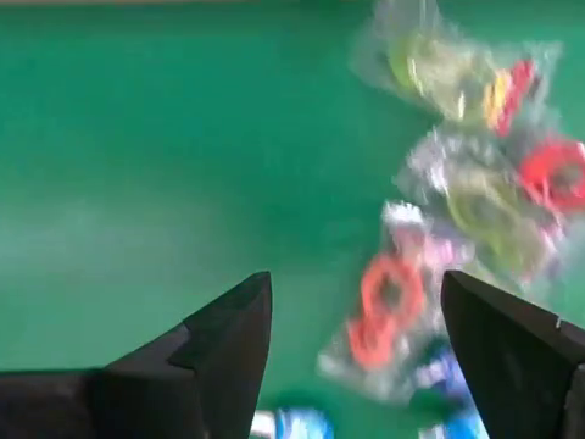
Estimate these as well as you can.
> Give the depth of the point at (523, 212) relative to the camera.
That's 5.7 inches.
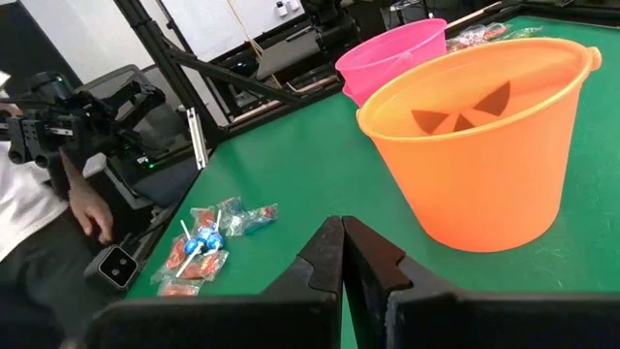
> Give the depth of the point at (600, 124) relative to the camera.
That's 11.7 inches.
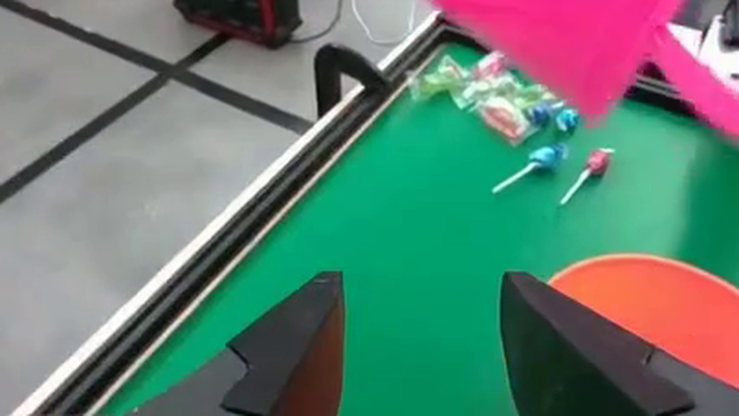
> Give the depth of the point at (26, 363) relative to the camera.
That's 56.3 inches.
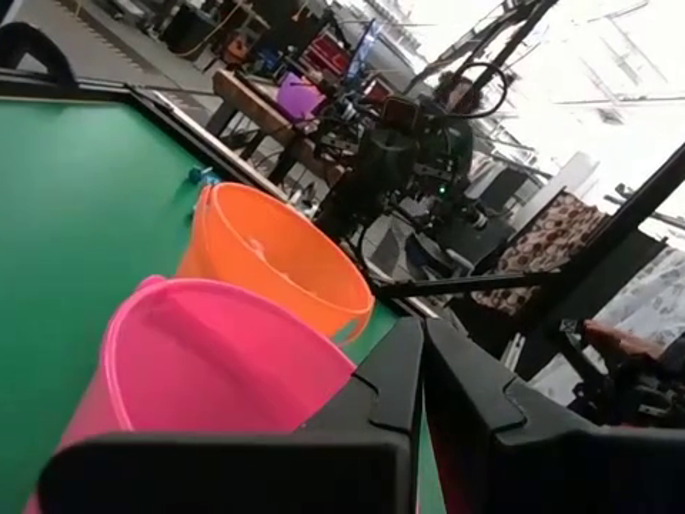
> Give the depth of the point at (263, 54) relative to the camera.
That's 179.8 inches.
